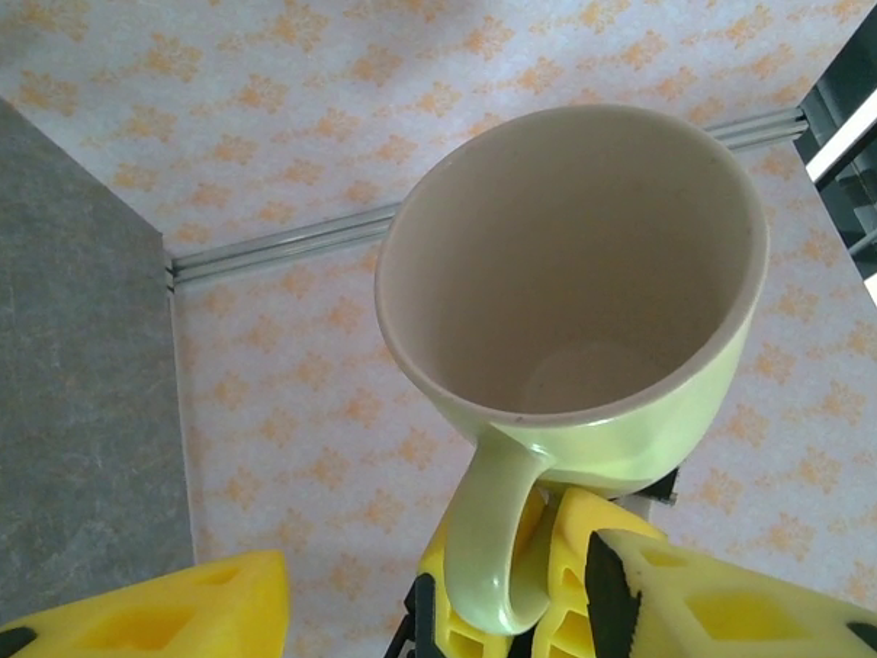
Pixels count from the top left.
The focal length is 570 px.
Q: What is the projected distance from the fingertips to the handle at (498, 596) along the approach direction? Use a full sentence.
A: Measured along the approach axis, the fingertips are short of the handle at (498, 596) by 1.1 cm.
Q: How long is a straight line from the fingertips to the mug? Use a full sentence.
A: The mug is located 10.4 cm from the end effector's fingertips.
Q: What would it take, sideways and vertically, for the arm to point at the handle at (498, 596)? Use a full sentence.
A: The in-plane displacement between the gripper axis and the handle at (498, 596) amounts to 1.3 cm to the right and 2.1 cm down.
